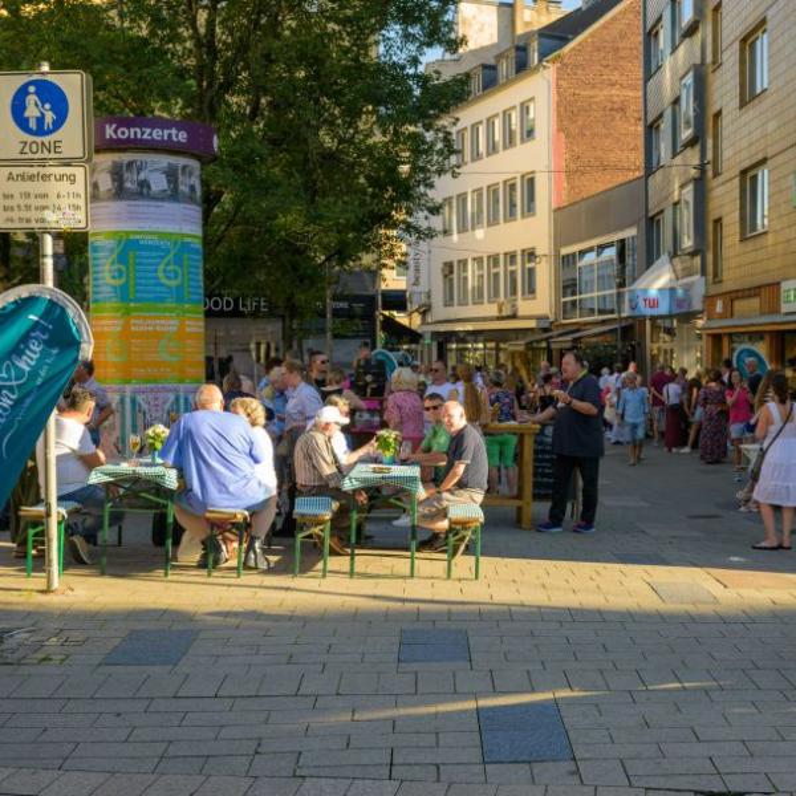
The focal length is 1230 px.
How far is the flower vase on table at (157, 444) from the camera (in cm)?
1035.9
